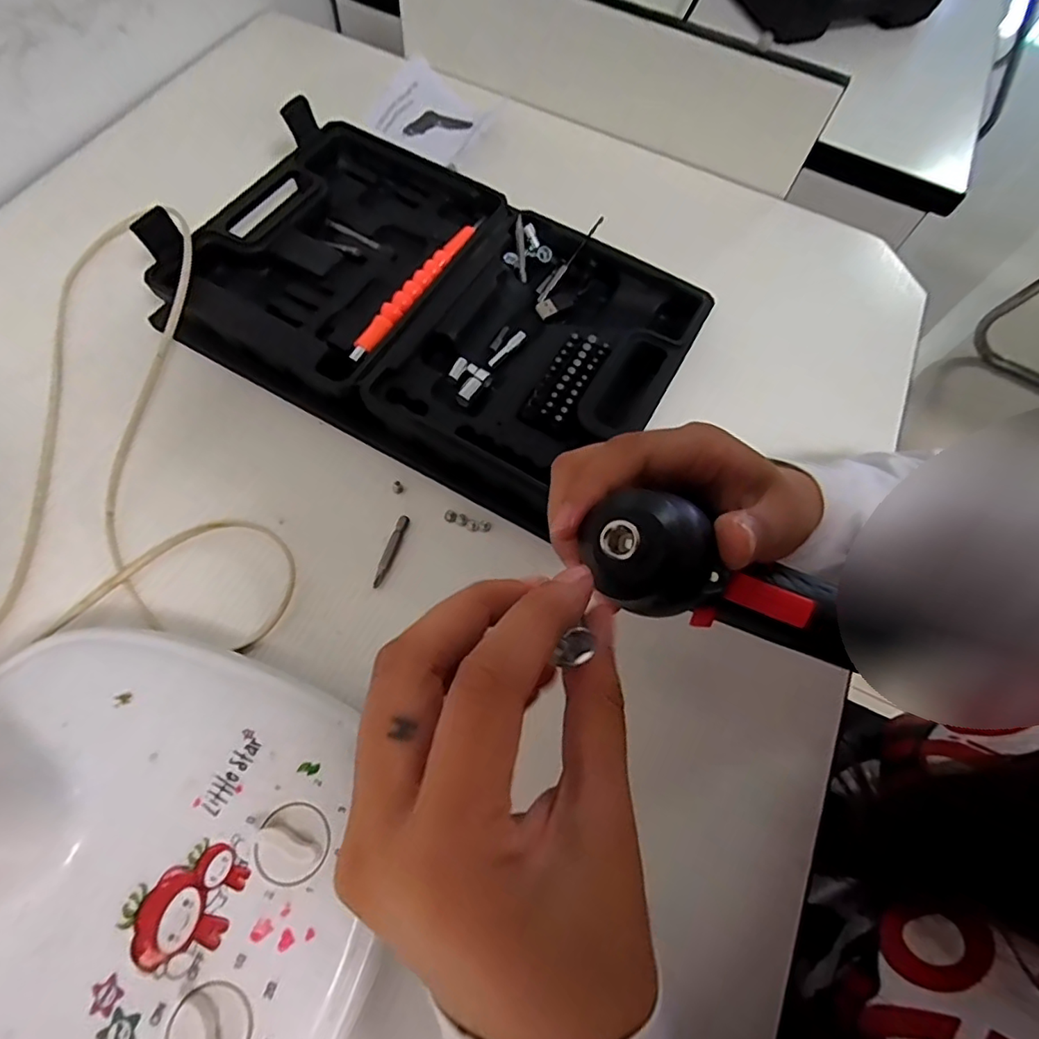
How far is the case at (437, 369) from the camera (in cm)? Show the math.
Edge pixels: (225, 204), (641, 429)
Real span ≈ 34.2 cm
Span in pixels = √((641 − 225)² + (429 − 204)²) = 473 px
Focal length ≈ 560 px
Distance = focal length × real span / span in pixels = 560 × 34.2 / 473 = 40.5 cm
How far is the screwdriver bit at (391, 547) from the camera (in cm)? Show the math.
Edge pixels: (406, 515), (374, 589)
Real span ≈ 4.9 cm
Span in pixels = √((406 − 374)² + (589 − 515)²) = 81 px
Distance = focal length × real span / span in pixels = 560 × 4.9 / 81 = 33.9 cm
